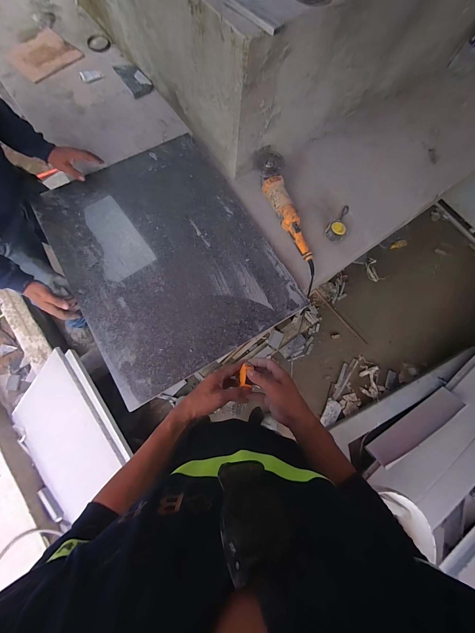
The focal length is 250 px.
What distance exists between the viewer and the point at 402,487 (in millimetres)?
1318

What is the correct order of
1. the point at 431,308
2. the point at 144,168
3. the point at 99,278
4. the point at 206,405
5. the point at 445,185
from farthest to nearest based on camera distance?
the point at 431,308 > the point at 445,185 > the point at 144,168 > the point at 99,278 > the point at 206,405

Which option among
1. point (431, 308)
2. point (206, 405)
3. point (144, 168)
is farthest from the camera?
point (431, 308)

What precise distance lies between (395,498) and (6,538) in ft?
5.615

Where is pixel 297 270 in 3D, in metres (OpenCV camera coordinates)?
(0.200, -0.157, 0.857)

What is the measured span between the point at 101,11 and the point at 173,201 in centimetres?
96.2

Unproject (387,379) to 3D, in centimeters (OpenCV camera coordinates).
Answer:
(93.6, 39.4, 159.5)

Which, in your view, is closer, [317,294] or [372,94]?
[372,94]

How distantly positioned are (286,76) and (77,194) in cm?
74.7

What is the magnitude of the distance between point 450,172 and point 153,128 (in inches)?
47.48

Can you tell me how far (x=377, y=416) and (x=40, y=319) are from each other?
1979mm

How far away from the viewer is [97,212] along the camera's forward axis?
0.846m

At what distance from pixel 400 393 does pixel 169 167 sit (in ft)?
5.443

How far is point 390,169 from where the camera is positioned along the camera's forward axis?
1.092 m

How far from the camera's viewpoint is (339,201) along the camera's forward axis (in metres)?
0.962

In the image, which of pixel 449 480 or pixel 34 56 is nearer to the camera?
pixel 34 56

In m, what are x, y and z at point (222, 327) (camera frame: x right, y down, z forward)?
(-0.046, 0.031, 0.747)

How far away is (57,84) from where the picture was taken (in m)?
1.027

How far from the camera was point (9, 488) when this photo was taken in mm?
1179

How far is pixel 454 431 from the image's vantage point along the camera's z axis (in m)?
1.374

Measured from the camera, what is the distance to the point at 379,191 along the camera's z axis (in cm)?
101.5

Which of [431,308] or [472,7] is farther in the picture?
[431,308]

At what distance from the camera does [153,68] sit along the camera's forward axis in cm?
99.1
